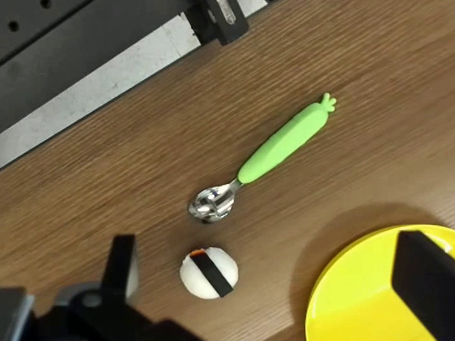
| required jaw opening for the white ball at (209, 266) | 2.0 inches |
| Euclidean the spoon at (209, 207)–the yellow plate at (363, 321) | 7.7 inches |
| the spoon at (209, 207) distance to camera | 16.1 inches |
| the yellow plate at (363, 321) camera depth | 18.2 inches |
